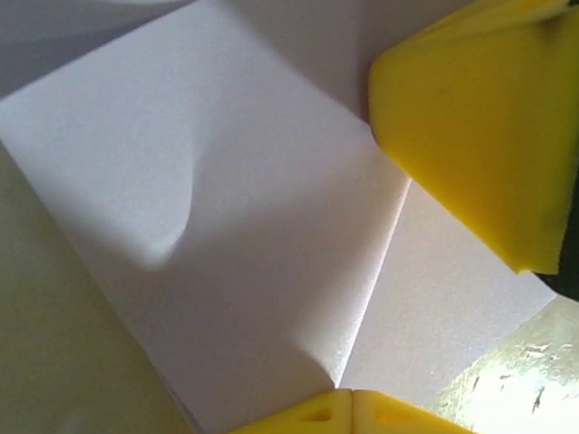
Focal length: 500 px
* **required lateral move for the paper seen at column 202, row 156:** left
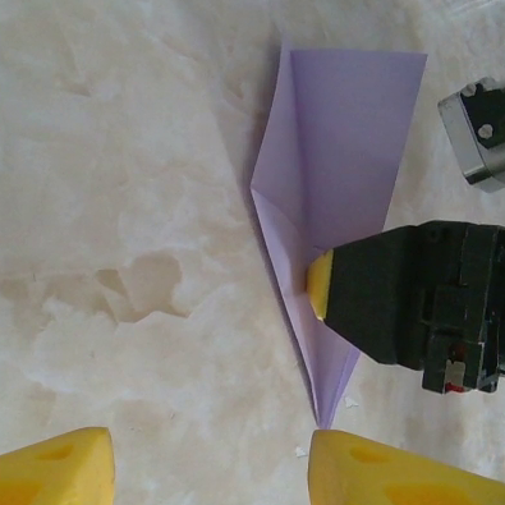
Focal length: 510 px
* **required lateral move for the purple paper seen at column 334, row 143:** right
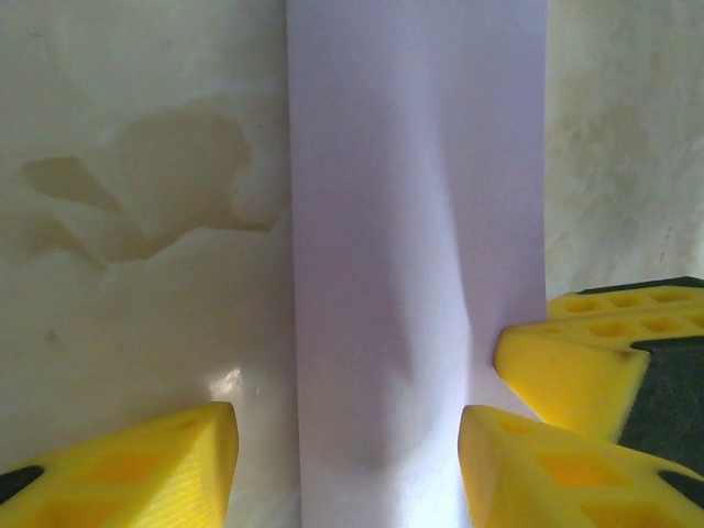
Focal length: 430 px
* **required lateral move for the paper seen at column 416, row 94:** right
